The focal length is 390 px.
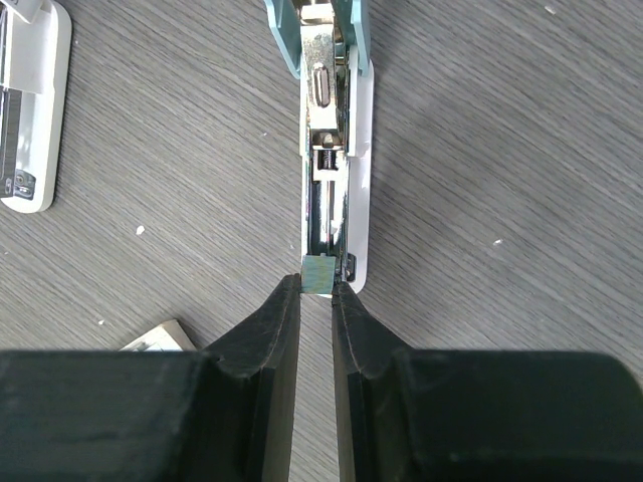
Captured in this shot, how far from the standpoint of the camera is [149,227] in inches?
7.93

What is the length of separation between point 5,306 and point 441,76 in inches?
10.67

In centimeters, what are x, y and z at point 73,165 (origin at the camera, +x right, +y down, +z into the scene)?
(-13.1, -4.0, 20.4)

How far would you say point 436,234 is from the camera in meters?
0.172

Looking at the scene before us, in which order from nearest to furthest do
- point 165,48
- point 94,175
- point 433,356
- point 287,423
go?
point 433,356, point 287,423, point 165,48, point 94,175

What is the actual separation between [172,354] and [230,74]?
0.557 feet

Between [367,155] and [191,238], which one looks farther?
[191,238]

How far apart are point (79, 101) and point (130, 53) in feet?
0.123

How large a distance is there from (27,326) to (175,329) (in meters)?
0.105

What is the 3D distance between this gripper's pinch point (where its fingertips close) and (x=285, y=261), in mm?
43

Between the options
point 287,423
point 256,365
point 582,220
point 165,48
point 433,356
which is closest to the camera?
point 433,356

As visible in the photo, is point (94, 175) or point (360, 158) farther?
point (94, 175)

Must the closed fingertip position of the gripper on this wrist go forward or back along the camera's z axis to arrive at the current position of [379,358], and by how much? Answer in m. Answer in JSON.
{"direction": "back", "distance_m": 0.074}

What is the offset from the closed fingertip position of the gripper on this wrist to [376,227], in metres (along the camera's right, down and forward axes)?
(0.027, -0.024, 0.027)

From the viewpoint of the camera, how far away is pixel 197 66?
0.592 ft

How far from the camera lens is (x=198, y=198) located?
193 mm

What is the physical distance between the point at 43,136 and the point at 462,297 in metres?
0.216

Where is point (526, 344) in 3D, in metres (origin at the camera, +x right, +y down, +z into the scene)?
(0.090, 0.046, 0.172)

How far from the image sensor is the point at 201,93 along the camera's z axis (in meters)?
0.182

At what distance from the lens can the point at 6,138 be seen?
0.601 feet

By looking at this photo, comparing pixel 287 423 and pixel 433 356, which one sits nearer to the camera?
pixel 433 356

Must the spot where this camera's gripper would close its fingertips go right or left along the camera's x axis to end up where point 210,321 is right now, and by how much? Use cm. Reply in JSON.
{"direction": "left", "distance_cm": 5.6}

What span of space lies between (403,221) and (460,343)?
0.062 metres

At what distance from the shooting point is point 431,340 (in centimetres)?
18.1

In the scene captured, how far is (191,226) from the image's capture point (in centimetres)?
19.6

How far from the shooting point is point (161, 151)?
19.2 centimetres

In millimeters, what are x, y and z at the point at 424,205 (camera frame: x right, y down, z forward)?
(44, -15, 170)
